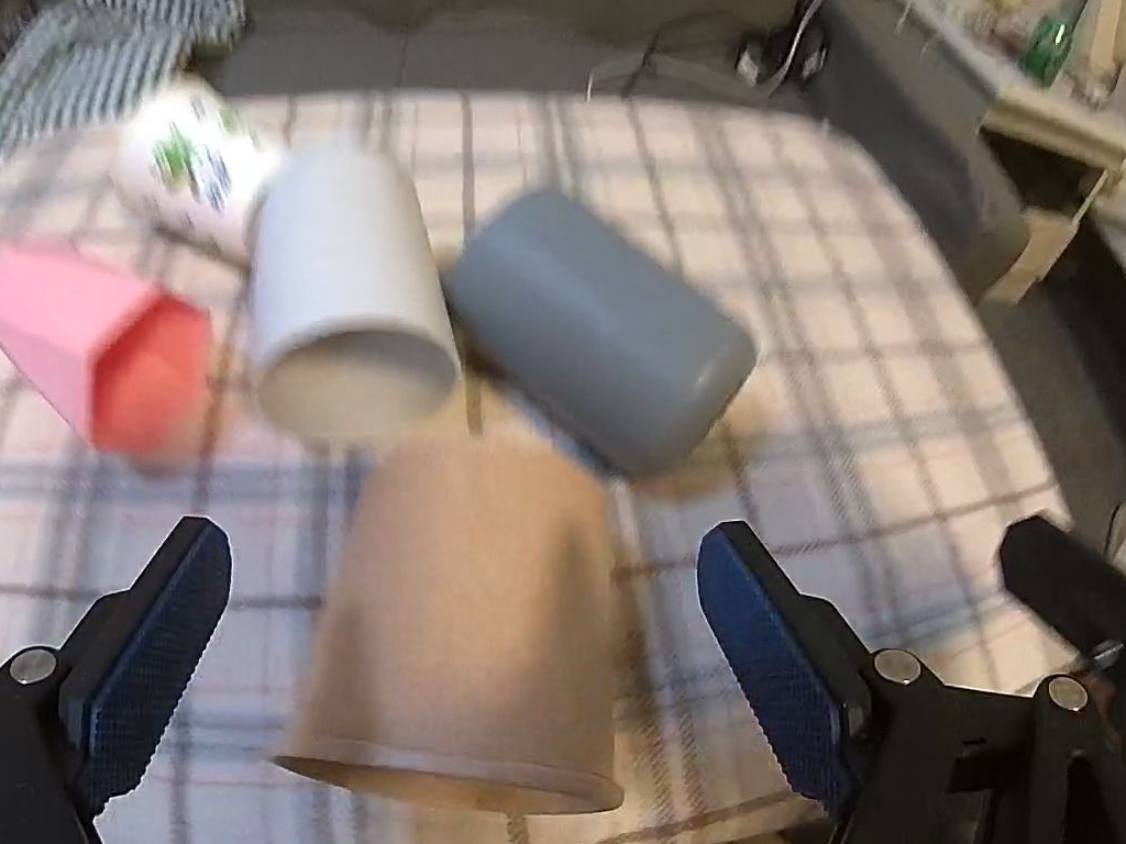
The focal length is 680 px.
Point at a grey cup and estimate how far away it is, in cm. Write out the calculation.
Pixel: (606, 340)
Opposite edges: (475, 237), (713, 424)
Apparent size = sqrt((713 - 475)^2 + (424 - 237)^2) = 303 px
True size ≈ 10.3 cm
Distance from the camera = focal length * true size / apparent size = 680 * 10.3 / 303 = 23.1 cm
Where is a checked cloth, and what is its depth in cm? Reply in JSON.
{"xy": [874, 448], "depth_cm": 26.2}
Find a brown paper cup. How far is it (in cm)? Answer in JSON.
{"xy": [460, 681], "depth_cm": 12.2}
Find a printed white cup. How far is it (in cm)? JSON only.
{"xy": [197, 170], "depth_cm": 26.1}
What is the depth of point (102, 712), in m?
0.060
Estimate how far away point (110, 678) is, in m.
0.064
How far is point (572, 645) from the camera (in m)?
0.139
